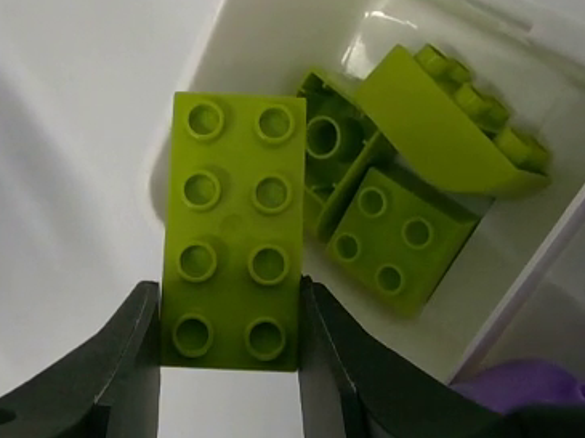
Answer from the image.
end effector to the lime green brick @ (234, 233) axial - 0.8 cm
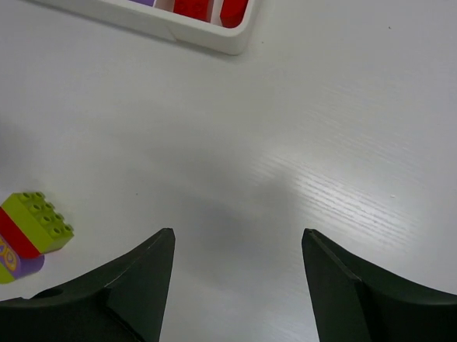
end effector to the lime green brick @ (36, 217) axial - 9.4 cm
